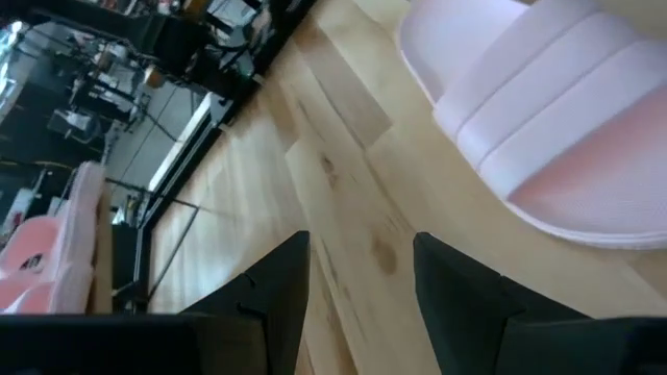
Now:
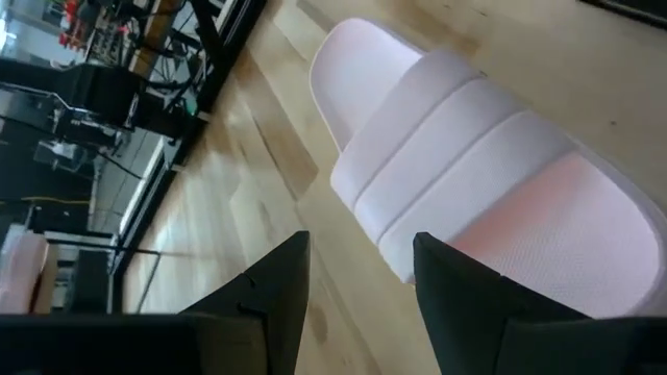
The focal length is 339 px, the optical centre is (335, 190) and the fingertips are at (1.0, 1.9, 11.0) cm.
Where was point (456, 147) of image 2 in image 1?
[573, 74]
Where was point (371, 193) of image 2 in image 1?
[477, 121]
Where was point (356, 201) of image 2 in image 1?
[460, 130]
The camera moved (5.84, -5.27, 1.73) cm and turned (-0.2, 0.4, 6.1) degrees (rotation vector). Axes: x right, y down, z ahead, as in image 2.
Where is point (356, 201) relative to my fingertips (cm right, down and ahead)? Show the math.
Same point in image 1: (460, 130)
Lens distortion: small
With the camera's turn undone = (460, 130) rotated by (0.2, -0.4, -6.1) degrees = (450, 116)
Shift in x = 450 - 356 = 94 px
Pixels from centre = 450 - 335 = 115 px
Depth = (focal length * move right - pixels from centre * move ahead) / shift = (339 * 5.84 - 115 * 1.73) / 94 = (1979.76 - 198.95) / 94 = 1780.81 / 94 = 18.9 cm
Right of the camera = (x - centre x) * depth / focal length = (356 - 335) * 18.9 / 339 = 1.2 cm
Down from the camera = (y - centre y) * depth / focal length = (201 - 190) * 18.9 / 339 = 0.6 cm
From the fingertips = (right, down, depth) - fingertips = (1.2, 0.6, 18.9) - (1.0, 1.9, 11.0) = (0.2, -1.3, 7.9) cm
Would the fingertips close on that exact spot? no
